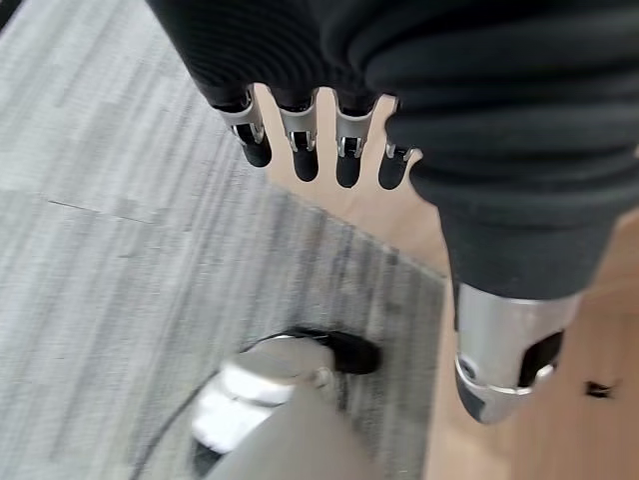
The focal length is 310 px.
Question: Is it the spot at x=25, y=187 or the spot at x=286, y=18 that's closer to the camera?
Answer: the spot at x=286, y=18

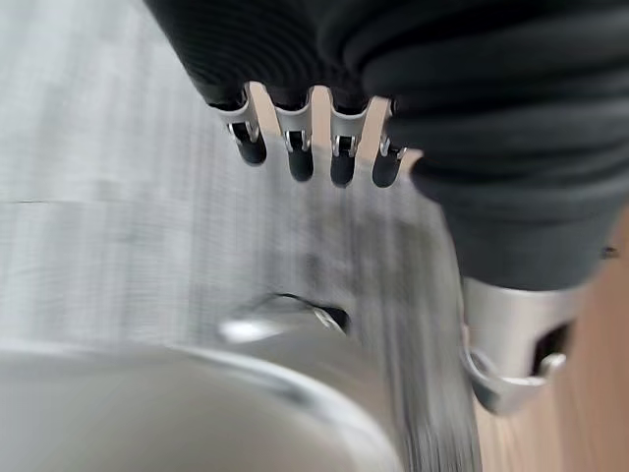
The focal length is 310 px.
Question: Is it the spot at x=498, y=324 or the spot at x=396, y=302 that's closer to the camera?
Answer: the spot at x=498, y=324

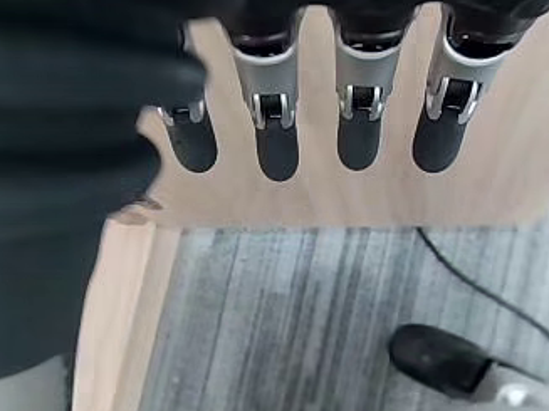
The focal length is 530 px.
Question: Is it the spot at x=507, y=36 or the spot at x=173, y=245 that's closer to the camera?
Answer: the spot at x=507, y=36

